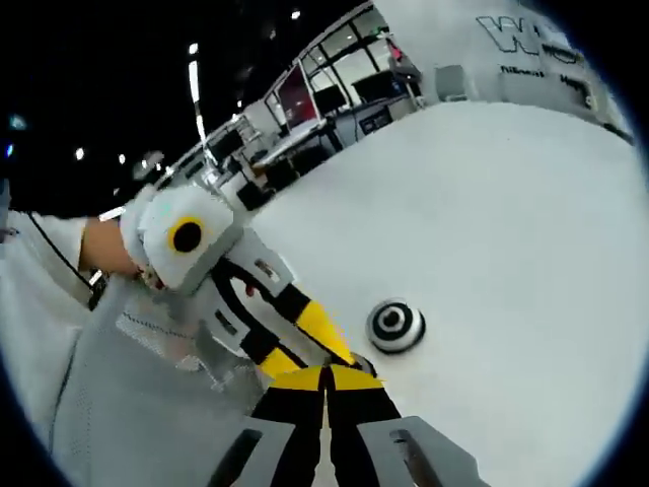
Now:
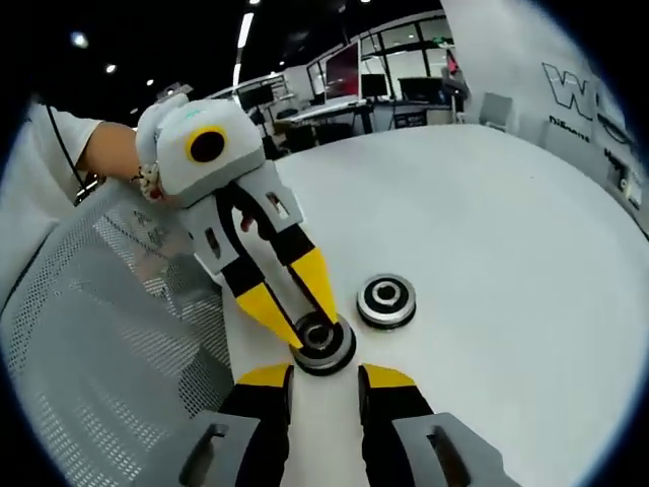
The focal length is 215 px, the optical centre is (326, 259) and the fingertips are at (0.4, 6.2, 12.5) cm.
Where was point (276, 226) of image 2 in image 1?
[272, 291]
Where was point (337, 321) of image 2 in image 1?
[353, 360]
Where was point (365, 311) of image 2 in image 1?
[378, 342]
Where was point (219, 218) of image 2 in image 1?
[222, 297]
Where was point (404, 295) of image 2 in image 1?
[408, 316]
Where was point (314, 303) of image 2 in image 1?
[327, 350]
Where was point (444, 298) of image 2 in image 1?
[450, 308]
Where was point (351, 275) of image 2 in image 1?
[356, 311]
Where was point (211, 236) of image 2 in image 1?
[221, 317]
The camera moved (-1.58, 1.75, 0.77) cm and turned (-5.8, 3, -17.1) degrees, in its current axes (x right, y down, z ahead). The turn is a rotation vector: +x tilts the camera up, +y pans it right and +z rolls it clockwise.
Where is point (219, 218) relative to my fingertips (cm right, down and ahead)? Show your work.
In image 1: (222, 297)
Lens distortion: too large to triangulate
Depth by eye ≈ 13.4 cm
Right of the camera ≈ -7.4 cm
Down from the camera ≈ -2.8 cm
From the fingertips = (right, down, depth) − fingertips = (-7.4, -2.8, 13.4) − (0.4, 6.2, 12.5) = (-7.8, -9.0, 0.9) cm
Between the fingers? no
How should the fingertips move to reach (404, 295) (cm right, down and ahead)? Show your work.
In image 1: (408, 316)
Lens distortion: small
Without the rotation = (408, 316) rotated by (5.8, -3, 17.1) degrees = (377, 312)
Shift in x = 377 − 404 = -27 px
Pixels from centre = 377 − 326 = 51 px
Depth = (focal length × move right − pixels from centre × move ahead) / shift = (215 × (-1.58) − 51 × 0.77) / (-27) = (-339.7 − 39.27) / (-27) = -378.97 / (-27) = 14.0 cm
Right of the camera ≈ 5.3 cm
Down from the camera ≈ 2.5 cm
From the fingertips = (right, down, depth) − fingertips = (5.3, 2.5, 14.0) − (0.4, 6.2, 12.5) = (4.9, -3.7, 1.5) cm
Between the fingers? no
